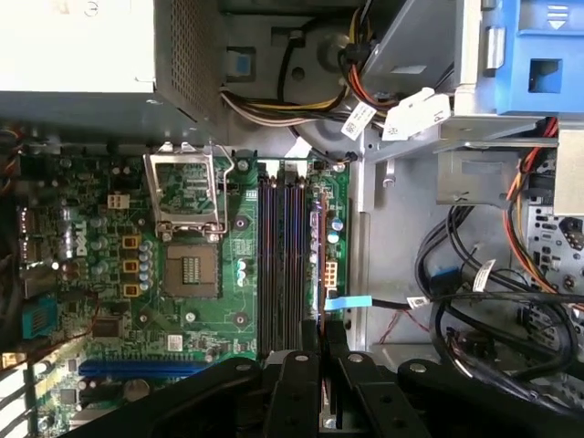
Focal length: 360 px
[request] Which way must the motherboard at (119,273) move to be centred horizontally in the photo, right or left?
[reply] right
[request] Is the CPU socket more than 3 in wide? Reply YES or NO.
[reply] NO
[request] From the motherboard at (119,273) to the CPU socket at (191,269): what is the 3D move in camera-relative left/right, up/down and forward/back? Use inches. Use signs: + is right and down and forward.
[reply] (+2.2, -0.1, +0.0)
